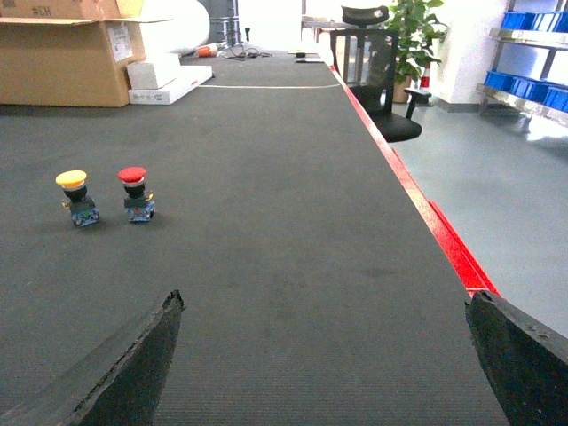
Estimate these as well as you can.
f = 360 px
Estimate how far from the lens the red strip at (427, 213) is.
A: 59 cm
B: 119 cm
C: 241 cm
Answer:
A
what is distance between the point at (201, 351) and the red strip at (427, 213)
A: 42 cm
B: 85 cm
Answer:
A
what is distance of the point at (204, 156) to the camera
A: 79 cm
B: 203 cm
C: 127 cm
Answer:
A
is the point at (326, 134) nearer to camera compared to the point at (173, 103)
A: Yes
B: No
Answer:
A
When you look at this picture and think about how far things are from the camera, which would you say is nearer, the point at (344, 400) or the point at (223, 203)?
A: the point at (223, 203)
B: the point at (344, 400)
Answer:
B
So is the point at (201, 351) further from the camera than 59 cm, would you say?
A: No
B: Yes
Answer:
A
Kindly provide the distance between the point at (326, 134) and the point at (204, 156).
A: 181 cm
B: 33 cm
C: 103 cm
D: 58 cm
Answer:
B
